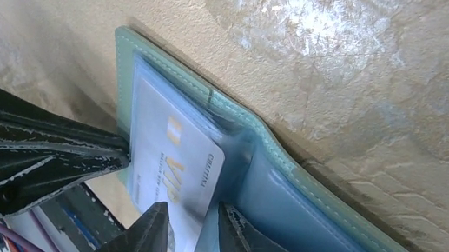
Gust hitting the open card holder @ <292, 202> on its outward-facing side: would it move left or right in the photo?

left

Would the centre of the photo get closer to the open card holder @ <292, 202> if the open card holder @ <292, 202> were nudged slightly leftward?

yes

